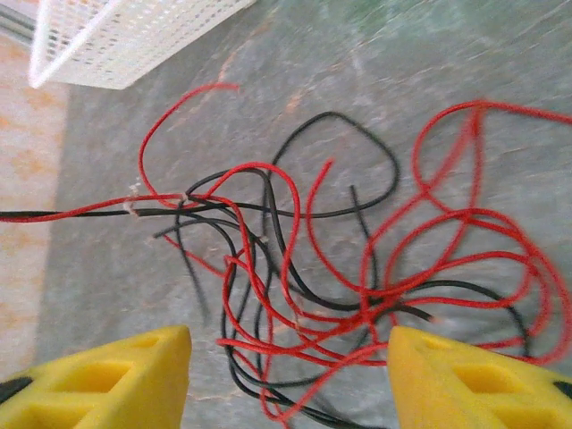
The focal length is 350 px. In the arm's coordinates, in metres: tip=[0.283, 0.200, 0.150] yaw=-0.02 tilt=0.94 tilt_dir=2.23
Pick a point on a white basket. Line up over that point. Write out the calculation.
White basket: at (102, 44)
Going straight down, the gripper lands at: (446, 316)
Gap right in the picture ≈ -0.281 m
Gap up in the picture ≈ 0.258 m
Picture right, in the arm's axes = (cos(yaw), sin(yaw)) = (cos(-0.02), sin(-0.02)) = (1.000, -0.020)
Picture up, in the arm's axes = (-sin(yaw), cos(yaw)) = (0.020, 1.000)
Move = gap right × picture right + gap up × picture up = -0.281 × (1.000, -0.020) + 0.258 × (0.020, 1.000) = (-0.276, 0.264) m
Target = tip + move = (0.283, 0.200) + (-0.276, 0.264) = (0.007, 0.464) m
Distance to move = √((-0.276)² + 0.264²) = 0.382 m
Lined up before moving (within 0.02 m)? 0.382 ≥ 0.02, so no
